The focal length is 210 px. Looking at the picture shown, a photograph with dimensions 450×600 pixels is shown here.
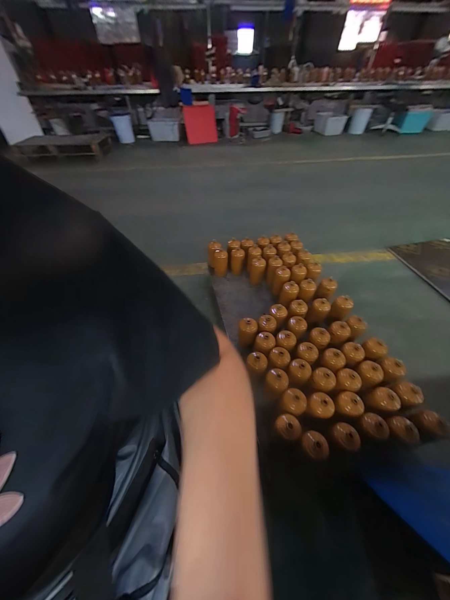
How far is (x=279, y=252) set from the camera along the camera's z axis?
4.335 feet

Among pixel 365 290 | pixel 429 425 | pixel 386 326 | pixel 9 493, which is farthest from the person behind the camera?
pixel 365 290

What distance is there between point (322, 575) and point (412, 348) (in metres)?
1.068

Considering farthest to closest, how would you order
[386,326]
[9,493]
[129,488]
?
1. [386,326]
2. [129,488]
3. [9,493]

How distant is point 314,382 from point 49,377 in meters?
0.822

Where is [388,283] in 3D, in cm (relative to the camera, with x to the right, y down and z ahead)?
(115.8, -11.8, 147.9)

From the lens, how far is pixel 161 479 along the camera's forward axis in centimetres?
26.5

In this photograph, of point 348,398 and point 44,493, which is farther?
point 348,398

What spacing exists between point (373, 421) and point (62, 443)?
2.777 ft

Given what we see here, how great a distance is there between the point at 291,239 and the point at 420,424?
3.516 feet

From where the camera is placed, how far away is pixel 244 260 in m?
1.262

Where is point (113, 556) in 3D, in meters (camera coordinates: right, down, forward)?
(-0.122, 0.281, 0.228)

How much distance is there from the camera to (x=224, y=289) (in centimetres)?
129.0

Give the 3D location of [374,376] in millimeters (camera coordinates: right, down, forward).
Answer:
(561, 288, 783)

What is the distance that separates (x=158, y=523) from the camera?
26.2 cm

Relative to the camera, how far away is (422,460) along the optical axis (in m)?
0.818

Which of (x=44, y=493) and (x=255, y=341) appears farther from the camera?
(x=255, y=341)

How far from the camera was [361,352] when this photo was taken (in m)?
0.820

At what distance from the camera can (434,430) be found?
0.668 meters

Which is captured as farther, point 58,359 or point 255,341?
point 255,341

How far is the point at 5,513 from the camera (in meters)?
0.105

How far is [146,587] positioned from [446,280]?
2.160 m

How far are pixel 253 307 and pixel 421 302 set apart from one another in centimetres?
112.4
